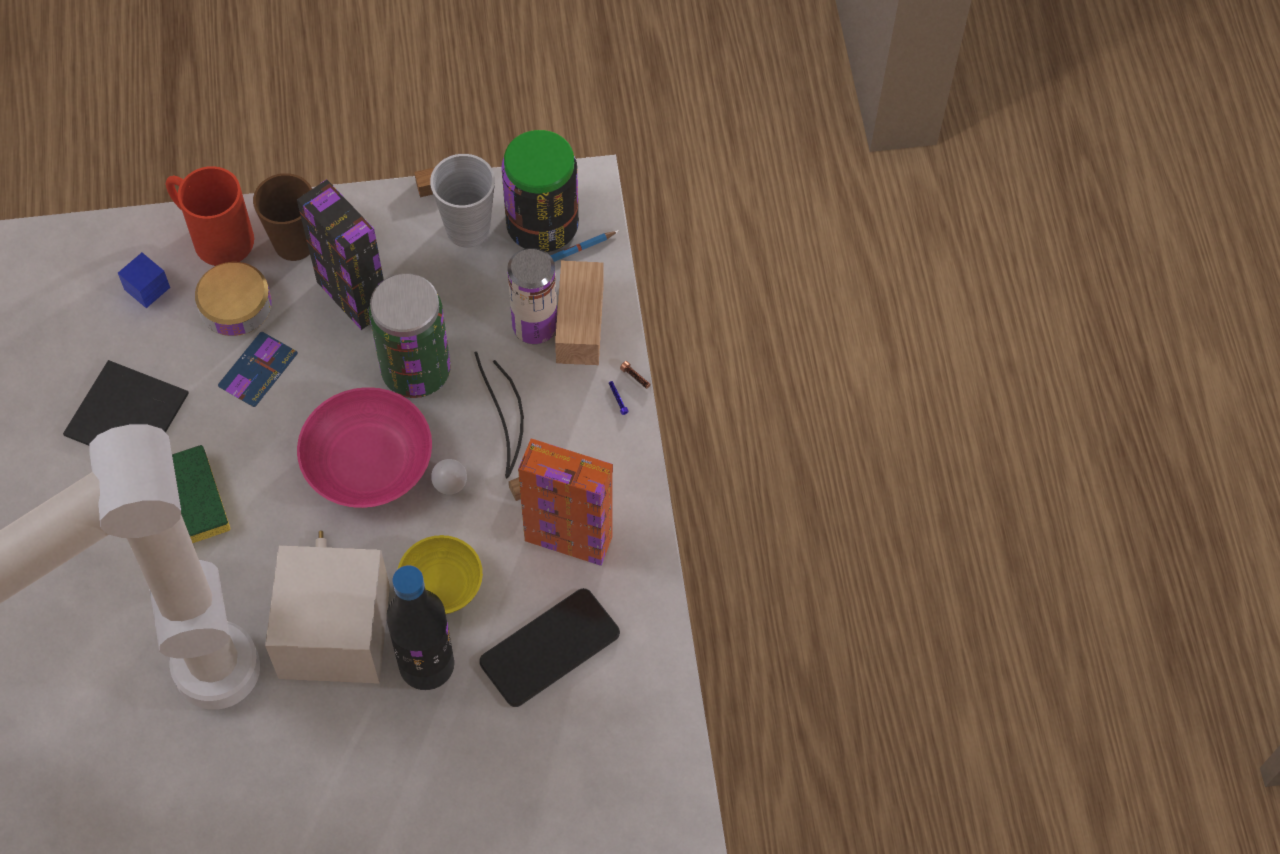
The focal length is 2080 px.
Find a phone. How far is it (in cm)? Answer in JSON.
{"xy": [549, 647], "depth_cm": 224.2}
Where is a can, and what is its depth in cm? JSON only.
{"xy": [233, 298], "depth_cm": 240.7}
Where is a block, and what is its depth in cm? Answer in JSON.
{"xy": [579, 313], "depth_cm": 238.8}
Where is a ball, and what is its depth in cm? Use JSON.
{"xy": [449, 476], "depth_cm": 230.2}
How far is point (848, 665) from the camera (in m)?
3.244
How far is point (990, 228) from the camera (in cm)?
361.8
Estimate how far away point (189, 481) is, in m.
2.310
